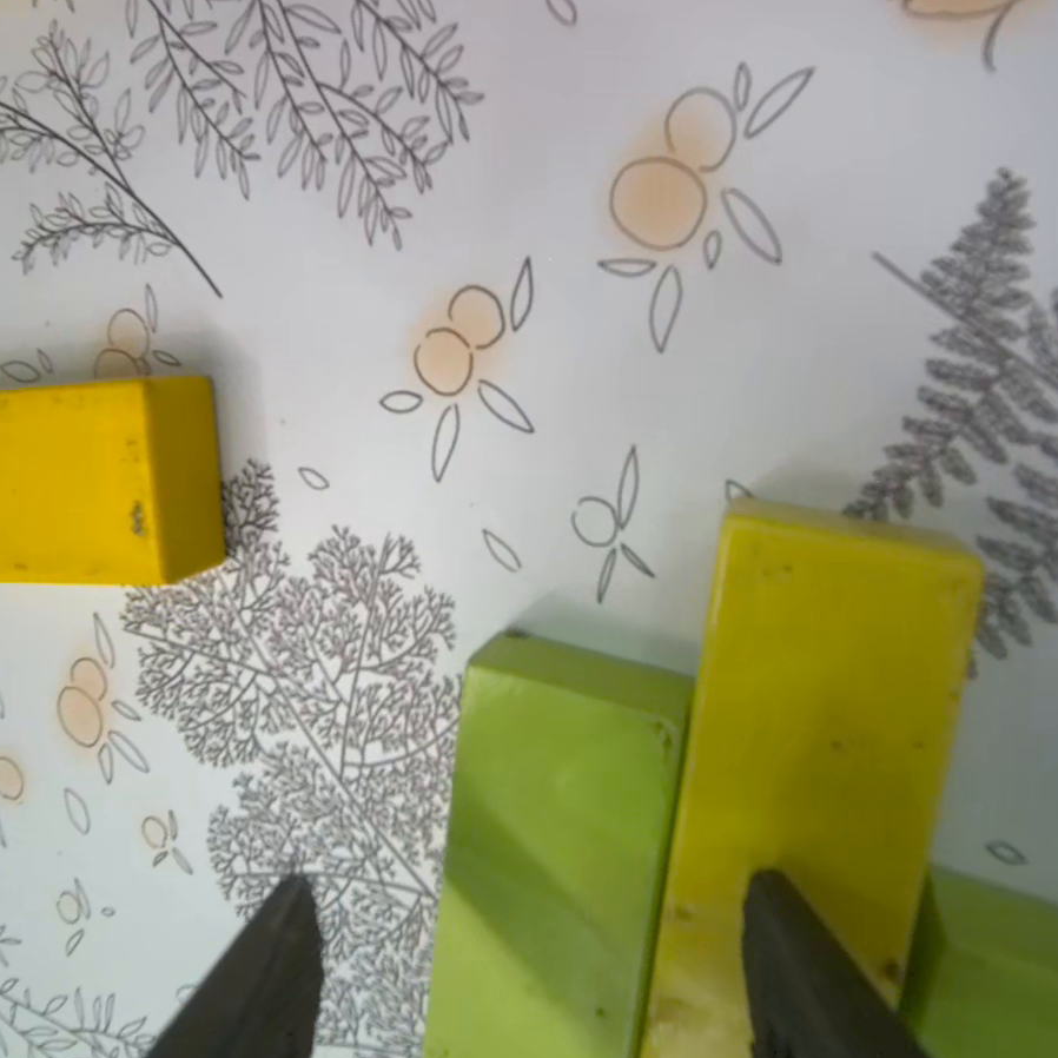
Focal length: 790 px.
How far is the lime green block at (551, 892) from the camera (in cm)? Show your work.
Real span ~ 3.0 cm
Endpoints: (445, 876), (658, 909)
Span in pixels = sqrt((658 - 445)**2 + (909 - 876)**2) = 216 px
Distance = focal length * real span / span in pixels = 790 * 3.0 / 216 = 11.0 cm
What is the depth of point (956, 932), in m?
0.093
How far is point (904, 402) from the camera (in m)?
0.099
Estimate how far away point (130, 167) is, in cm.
13.1
